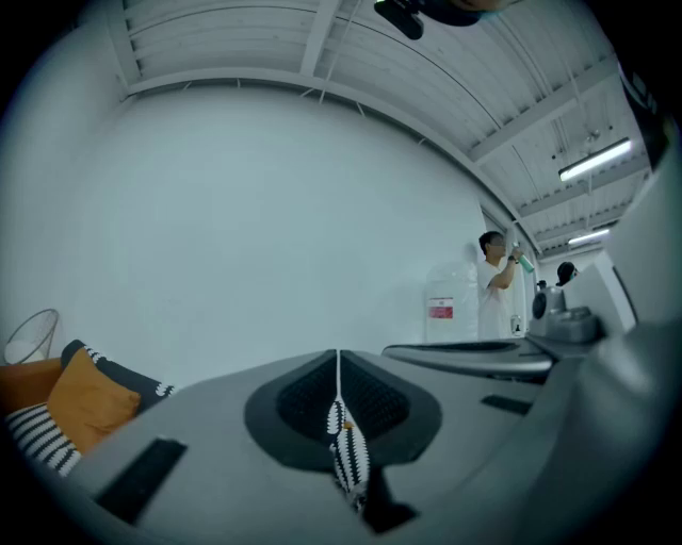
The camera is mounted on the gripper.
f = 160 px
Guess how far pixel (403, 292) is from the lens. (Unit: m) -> The depth is 0.764 m.
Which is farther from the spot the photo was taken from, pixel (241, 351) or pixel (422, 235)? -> Pixel (422, 235), it's more distant.
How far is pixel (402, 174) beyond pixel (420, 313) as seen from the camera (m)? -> My estimate is 0.159 m.
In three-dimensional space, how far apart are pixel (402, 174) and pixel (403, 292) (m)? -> ~0.780 m
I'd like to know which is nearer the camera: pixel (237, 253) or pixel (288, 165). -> Pixel (237, 253), by the look of it.
